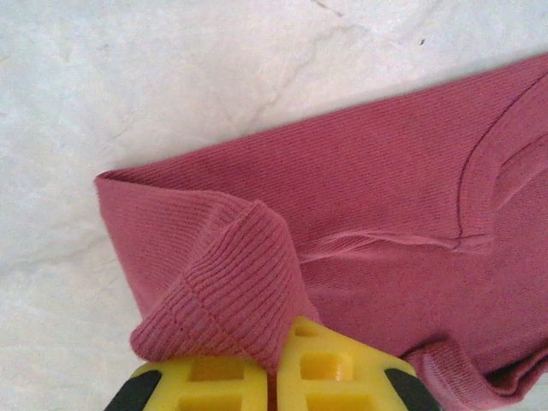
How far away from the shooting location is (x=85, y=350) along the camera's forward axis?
0.19 m

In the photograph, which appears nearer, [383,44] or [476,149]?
[383,44]

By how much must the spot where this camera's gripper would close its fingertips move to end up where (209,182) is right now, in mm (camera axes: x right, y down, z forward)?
(-29, -46, 66)

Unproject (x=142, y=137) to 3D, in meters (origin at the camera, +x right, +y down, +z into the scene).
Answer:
(-0.058, -0.032, 0.154)

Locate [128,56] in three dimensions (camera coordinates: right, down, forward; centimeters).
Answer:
(-6.0, -6.4, 14.2)

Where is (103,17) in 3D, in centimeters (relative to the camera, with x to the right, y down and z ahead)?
(-6.8, -7.7, 13.6)

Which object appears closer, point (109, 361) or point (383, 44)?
point (383, 44)

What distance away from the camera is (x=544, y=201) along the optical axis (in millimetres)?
196

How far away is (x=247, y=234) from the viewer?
7.4 cm

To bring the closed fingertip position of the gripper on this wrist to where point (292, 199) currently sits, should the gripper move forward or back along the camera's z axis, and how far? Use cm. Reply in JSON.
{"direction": "forward", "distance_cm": 7.5}

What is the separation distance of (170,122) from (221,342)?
11.4 cm

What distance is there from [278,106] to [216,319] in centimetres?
11.5

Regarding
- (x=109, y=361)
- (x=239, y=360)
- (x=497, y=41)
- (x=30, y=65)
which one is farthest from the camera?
(x=109, y=361)

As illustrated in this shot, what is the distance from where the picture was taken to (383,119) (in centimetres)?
16.4

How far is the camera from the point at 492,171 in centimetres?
18.1

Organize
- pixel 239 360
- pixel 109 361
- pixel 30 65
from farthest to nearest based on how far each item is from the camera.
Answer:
pixel 109 361, pixel 30 65, pixel 239 360

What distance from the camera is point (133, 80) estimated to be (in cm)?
14.5

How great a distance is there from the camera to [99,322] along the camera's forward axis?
185 mm

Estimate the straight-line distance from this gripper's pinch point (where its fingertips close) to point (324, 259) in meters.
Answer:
0.10

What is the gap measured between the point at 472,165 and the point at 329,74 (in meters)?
0.09

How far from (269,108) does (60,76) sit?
9.0 cm

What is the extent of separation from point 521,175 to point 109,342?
0.818ft

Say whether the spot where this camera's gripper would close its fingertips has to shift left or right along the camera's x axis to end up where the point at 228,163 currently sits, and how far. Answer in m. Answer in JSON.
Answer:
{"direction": "left", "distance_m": 0.020}

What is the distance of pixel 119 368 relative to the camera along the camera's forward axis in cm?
19.7

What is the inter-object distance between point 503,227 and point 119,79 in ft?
0.72

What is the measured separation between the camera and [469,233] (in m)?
0.19

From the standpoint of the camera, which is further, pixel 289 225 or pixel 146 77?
pixel 289 225
